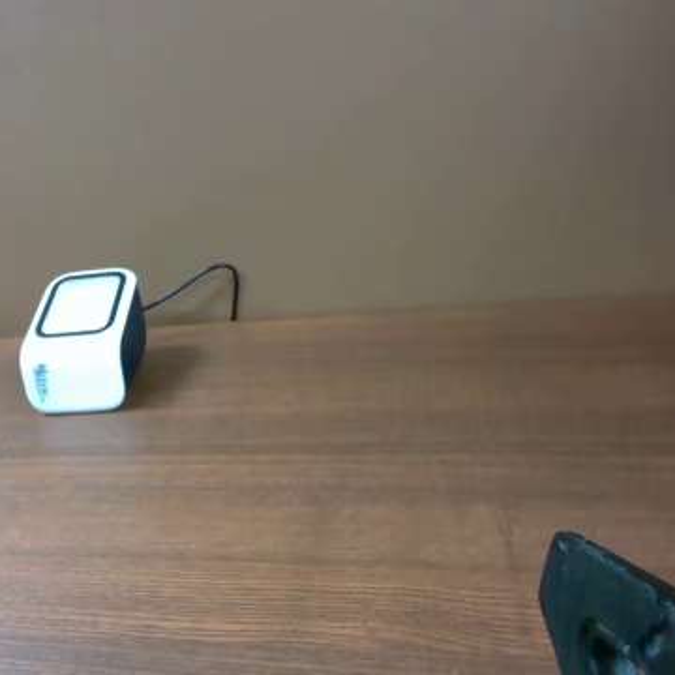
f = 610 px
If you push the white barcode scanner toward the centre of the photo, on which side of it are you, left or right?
left
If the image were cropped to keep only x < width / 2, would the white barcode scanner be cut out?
no
